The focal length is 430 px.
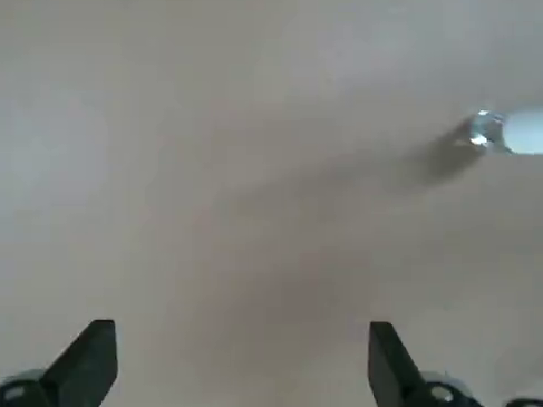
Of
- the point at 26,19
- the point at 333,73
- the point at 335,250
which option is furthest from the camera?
the point at 335,250

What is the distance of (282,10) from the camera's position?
55.2 centimetres

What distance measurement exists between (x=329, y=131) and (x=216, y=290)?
0.867ft

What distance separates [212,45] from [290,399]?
0.503 metres

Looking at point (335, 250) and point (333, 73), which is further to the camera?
point (335, 250)

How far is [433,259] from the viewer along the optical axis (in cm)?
65.2

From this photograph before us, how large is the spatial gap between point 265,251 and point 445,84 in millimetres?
351

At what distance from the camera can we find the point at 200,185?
56.2 centimetres

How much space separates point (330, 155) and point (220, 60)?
0.634 feet

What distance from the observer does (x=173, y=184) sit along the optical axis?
0.554m

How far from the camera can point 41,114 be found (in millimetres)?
509

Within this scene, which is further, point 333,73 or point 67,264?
point 333,73

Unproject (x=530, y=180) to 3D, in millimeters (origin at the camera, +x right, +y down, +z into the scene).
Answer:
(403, -37, 671)

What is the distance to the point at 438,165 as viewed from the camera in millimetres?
632

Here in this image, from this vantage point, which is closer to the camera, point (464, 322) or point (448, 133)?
point (448, 133)

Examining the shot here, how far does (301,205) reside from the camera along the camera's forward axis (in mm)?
595

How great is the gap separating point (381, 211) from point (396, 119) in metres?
0.131

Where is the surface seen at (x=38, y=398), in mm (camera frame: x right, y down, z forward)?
(-52, 44, 98)

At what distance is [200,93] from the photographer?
545 millimetres

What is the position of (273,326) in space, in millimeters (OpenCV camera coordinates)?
(3, 171, 612)

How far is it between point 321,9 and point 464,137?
0.280 metres

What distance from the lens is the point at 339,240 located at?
615 millimetres

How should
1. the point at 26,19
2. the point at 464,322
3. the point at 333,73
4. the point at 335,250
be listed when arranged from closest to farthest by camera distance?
the point at 26,19 → the point at 333,73 → the point at 335,250 → the point at 464,322
